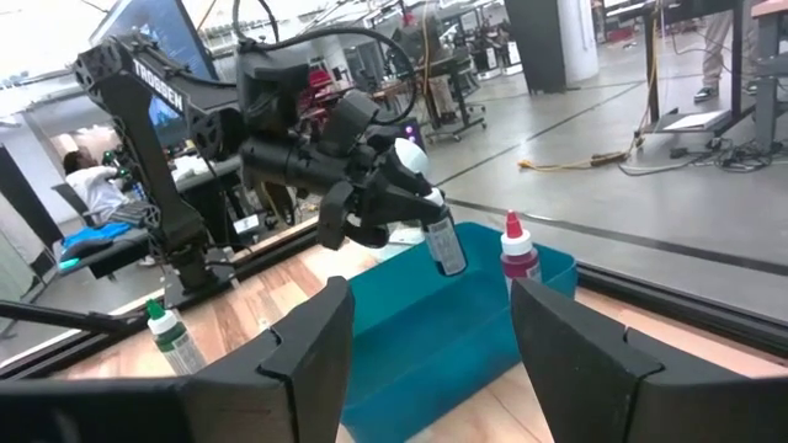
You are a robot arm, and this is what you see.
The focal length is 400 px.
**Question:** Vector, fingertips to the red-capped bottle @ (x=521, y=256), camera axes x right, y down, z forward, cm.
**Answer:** (10.8, 1.2, 26.5)

